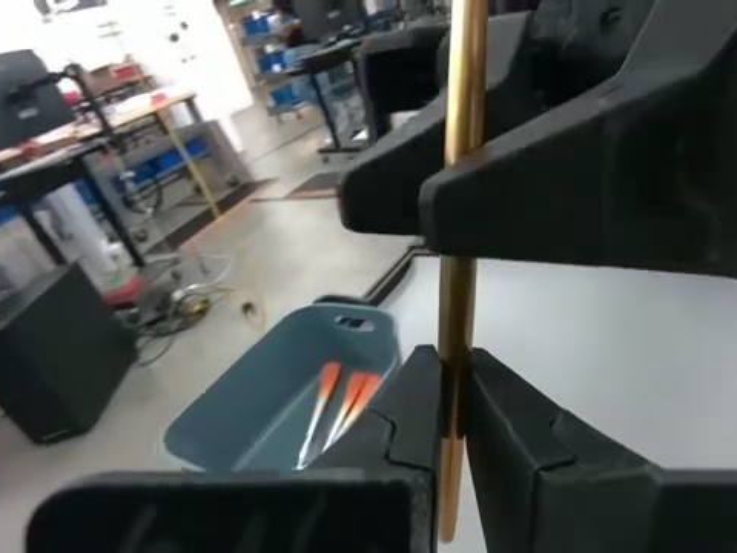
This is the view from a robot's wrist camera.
- How far away does the point at column 416, row 217 sit from the point where this was shot? Measure in millimeters. No need to be exact. Digits only.
= 101
- Looking at this photo, what's the depth of the point at column 427, row 48? Measure in millimeters. No need to be exact. Digits only.
= 165
- If you measured straight from the point at column 416, row 217 to the point at column 220, row 59 with a ruler, what would you get? Measure in millimeters. No need to be exact. Digits only.
= 6128
- Tell me if the point at column 220, row 59 is beyond 2000 millimetres from the camera. Return a boolean.
= True
- How far does the camera sit from the point at column 727, row 354? Measure in millimeters. No need to be exact. Digits only.
= 380
